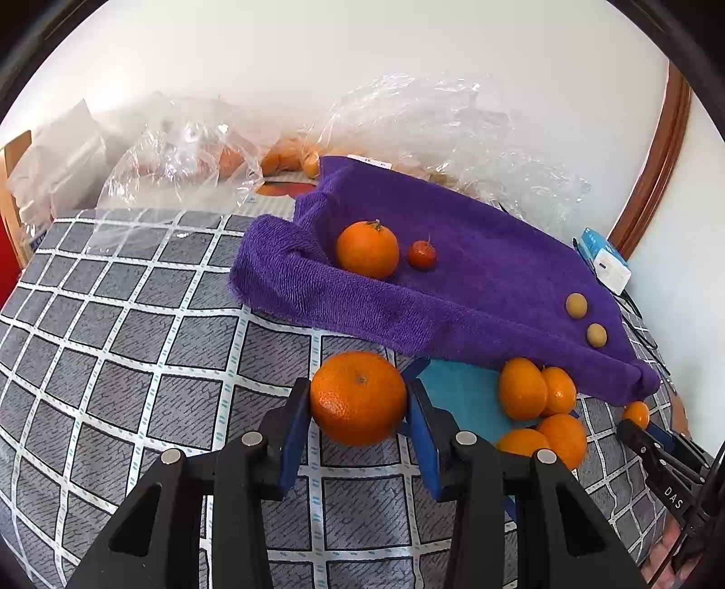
What's the z-distance of the point at (354, 553) from the camera?
(A) 0.02 m
(B) 0.08 m
(C) 0.04 m
(D) 0.15 m
Answer: (B) 0.08 m
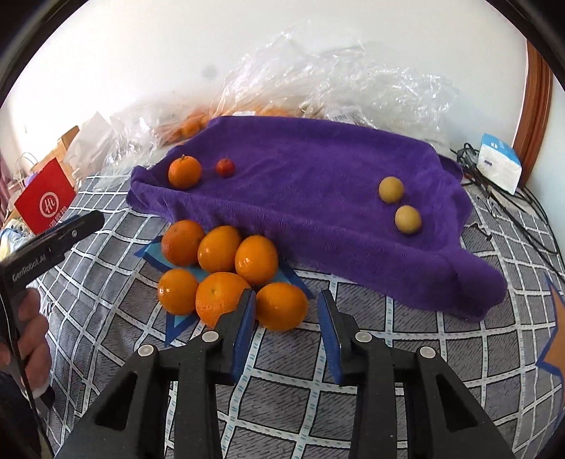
What's the z-distance of the point at (434, 232) from the camera?
(A) 0.16 m
(B) 0.63 m
(C) 0.25 m
(D) 0.40 m
Answer: (A) 0.16 m
